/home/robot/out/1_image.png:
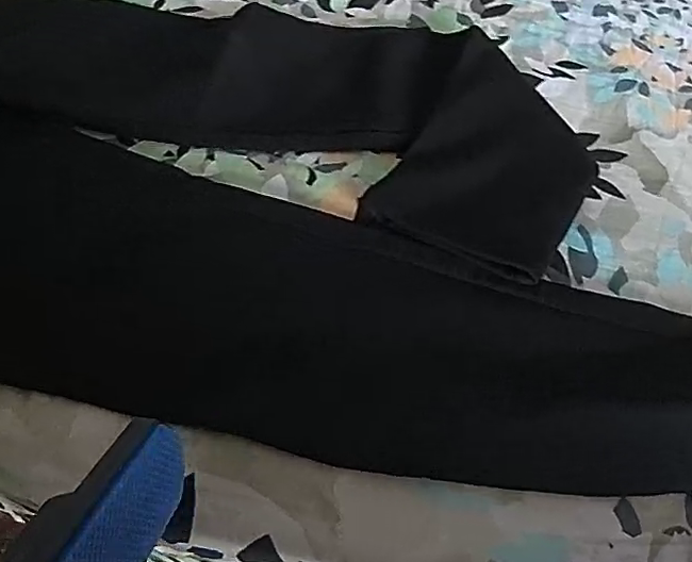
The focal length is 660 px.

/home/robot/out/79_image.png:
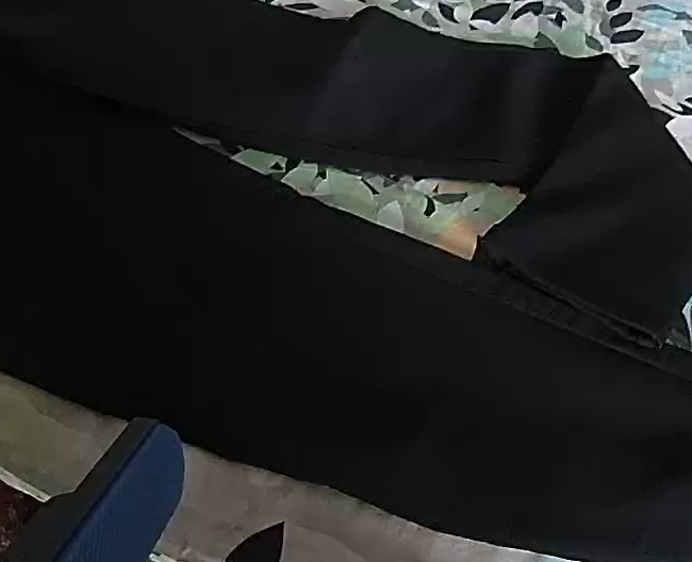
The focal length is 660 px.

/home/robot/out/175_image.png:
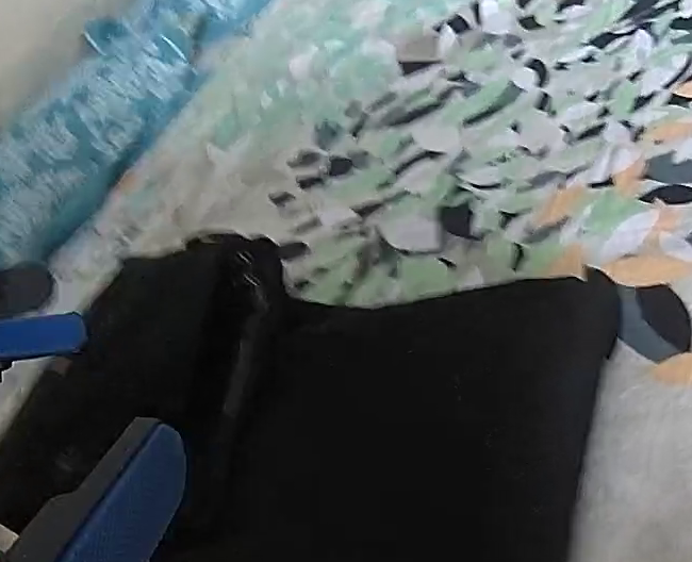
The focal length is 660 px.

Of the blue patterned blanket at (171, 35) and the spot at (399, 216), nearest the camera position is the spot at (399, 216).
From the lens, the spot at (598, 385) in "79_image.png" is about 35.7 cm away.
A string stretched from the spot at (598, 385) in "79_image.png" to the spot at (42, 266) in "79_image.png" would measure 35.5 cm.
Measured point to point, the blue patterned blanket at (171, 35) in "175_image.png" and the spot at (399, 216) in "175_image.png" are 72.6 cm apart.
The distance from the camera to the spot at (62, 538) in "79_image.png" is 8.2 cm.
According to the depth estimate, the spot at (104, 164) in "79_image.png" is 44.5 cm from the camera.
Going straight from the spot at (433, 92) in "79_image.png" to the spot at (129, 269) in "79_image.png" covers 27.0 cm.
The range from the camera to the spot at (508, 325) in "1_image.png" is 39.8 cm.
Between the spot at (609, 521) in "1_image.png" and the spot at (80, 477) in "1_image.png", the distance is 30.0 cm.
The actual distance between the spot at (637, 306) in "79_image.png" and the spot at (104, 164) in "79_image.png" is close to 37.4 cm.
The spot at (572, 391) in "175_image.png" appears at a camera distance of 22.3 cm.
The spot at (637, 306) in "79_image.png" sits 38.1 cm from the camera.
